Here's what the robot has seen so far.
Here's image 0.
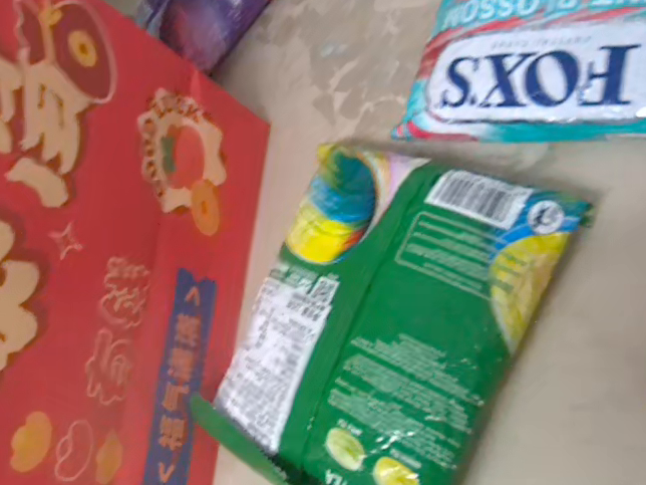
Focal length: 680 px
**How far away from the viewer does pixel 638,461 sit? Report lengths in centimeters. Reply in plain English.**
From the viewpoint of this photo, pixel 638,461 is 21.2 centimeters away.

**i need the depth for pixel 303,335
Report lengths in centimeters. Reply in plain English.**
The estimated depth of pixel 303,335 from the camera is 28.0 centimeters.

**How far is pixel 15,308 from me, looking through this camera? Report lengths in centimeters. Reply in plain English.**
The estimated depth of pixel 15,308 from the camera is 24.6 centimeters.

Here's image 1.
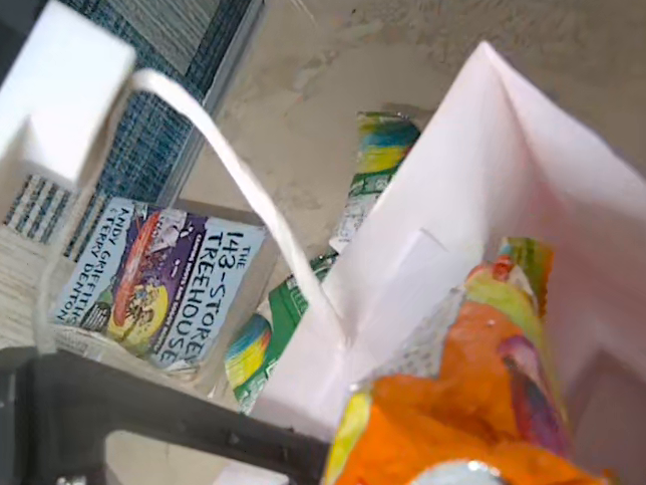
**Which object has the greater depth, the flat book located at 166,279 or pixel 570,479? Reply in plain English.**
Of the flat book located at 166,279 and pixel 570,479, the one farther from the camera is the flat book located at 166,279.

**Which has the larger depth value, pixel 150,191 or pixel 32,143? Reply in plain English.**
Of pixel 150,191 and pixel 32,143, the one sitting further away is pixel 150,191.

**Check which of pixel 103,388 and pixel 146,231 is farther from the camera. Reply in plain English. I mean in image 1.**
For pixel 103,388 versus pixel 146,231, the deeper object is pixel 146,231.

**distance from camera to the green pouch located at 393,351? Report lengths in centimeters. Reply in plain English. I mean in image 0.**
The distance from the camera to the green pouch located at 393,351 is 24.9 centimeters.

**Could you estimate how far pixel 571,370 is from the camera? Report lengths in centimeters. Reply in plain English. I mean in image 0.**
Pixel 571,370 has a depth from the camera of 23.5 centimeters.

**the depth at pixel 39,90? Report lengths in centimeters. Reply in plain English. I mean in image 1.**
Judging by eye, pixel 39,90 is 14.9 centimeters from the camera.

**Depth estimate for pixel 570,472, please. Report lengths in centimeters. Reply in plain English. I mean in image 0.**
The image puts pixel 570,472 at a depth of 22.3 centimeters.

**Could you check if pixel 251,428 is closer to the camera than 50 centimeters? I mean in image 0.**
yes

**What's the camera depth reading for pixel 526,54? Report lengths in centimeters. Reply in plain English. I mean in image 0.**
The camera is separated from pixel 526,54 by 26.1 centimeters.

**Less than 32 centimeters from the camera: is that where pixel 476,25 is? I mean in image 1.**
no

